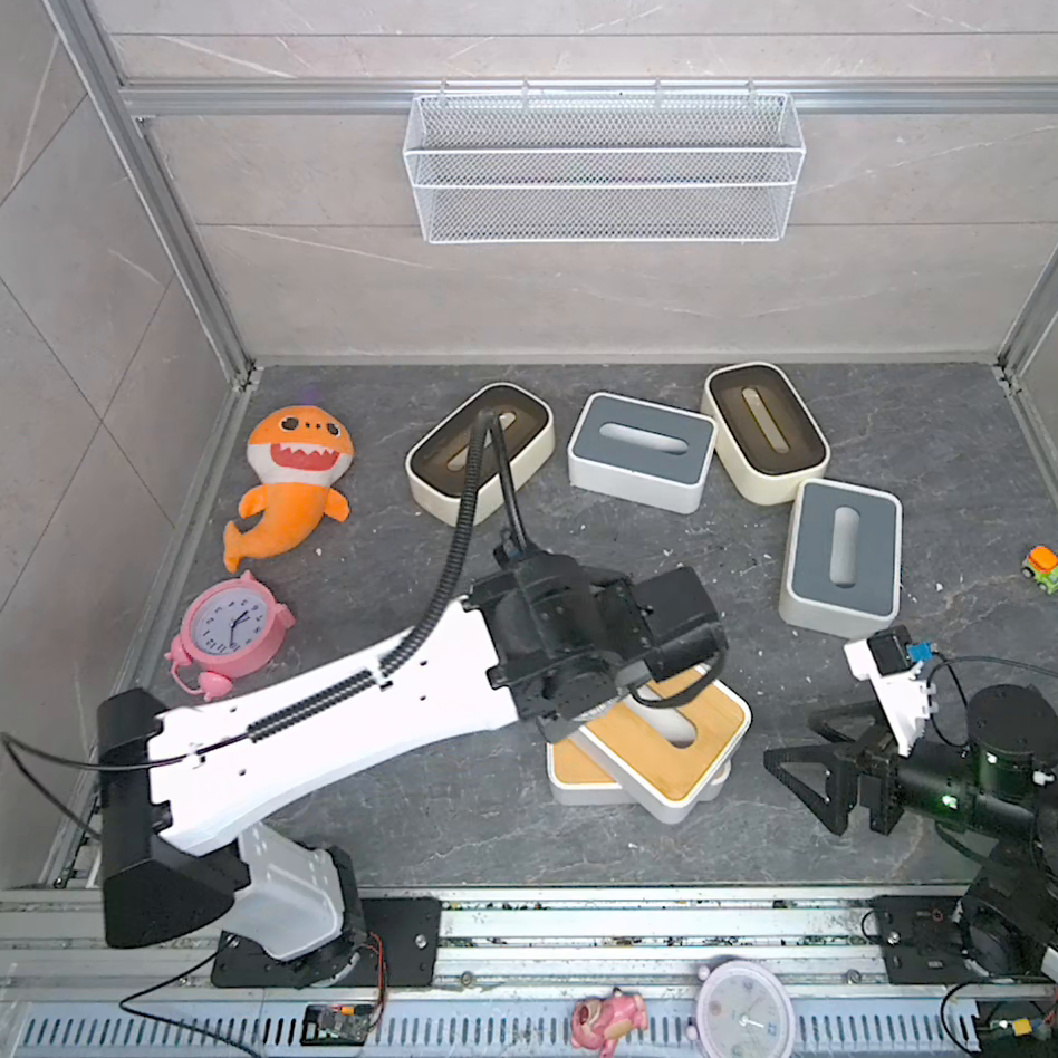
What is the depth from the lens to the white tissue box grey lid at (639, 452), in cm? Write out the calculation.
True span ≈ 18.9 cm
Opposite edges: (568, 436), (710, 467)
Span in pixels = √((710 − 568)² + (467 − 436)²) = 145 px
Focal length ≈ 810 px
Depth = focal length × true span / span in pixels = 810 × 18.9 / 145 = 105.6 cm
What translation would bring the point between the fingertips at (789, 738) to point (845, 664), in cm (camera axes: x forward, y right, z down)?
-5.1, 3.3, -7.9
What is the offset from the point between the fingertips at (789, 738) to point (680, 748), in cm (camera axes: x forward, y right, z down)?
4.5, -9.1, 2.6
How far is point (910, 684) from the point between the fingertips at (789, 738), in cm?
12.4
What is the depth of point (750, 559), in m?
1.017
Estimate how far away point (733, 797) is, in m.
0.833
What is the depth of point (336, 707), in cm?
41.7
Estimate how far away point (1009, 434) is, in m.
1.155
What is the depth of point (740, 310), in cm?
121.1
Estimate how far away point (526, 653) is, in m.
0.433
